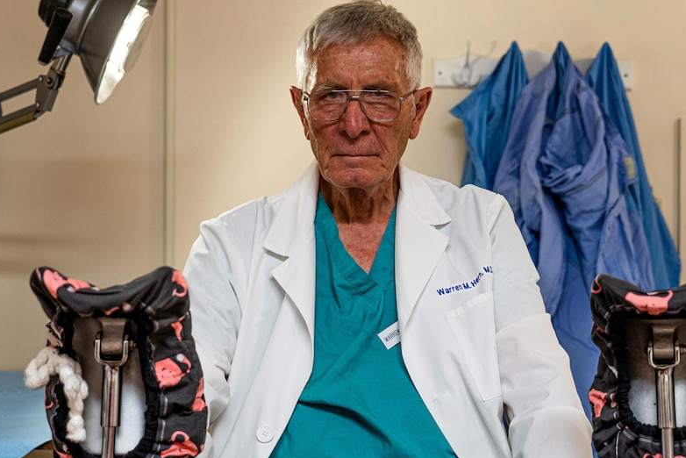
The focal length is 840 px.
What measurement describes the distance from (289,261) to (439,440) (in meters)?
0.39

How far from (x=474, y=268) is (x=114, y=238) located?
121cm

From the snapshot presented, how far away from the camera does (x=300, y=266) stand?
143 cm

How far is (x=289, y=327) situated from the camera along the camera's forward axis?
1395 millimetres

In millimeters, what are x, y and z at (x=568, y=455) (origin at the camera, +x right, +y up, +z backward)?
(316, -317, -1178)

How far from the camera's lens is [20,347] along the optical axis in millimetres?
2295

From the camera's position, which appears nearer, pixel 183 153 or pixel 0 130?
pixel 0 130

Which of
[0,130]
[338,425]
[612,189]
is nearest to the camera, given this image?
[338,425]

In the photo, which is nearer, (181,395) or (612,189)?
(181,395)

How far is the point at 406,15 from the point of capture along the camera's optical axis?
2334mm

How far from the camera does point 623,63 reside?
237 centimetres

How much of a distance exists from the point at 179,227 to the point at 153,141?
0.25 metres

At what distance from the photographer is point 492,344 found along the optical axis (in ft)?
4.52

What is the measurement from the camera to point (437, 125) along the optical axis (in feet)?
7.76

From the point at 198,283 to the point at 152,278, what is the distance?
0.47 meters

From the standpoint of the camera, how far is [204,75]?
2.32 m

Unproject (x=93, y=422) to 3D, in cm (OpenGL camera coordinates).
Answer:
(-29, -23, -100)

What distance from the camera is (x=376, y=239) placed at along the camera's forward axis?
1519 mm

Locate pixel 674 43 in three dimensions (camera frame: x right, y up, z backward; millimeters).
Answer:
(941, 527, -2385)

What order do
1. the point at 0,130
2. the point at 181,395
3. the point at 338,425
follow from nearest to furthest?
1. the point at 181,395
2. the point at 338,425
3. the point at 0,130

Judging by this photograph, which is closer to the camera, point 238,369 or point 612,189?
point 238,369

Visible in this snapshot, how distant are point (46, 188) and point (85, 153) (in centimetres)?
14

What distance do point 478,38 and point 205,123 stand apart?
31.2 inches
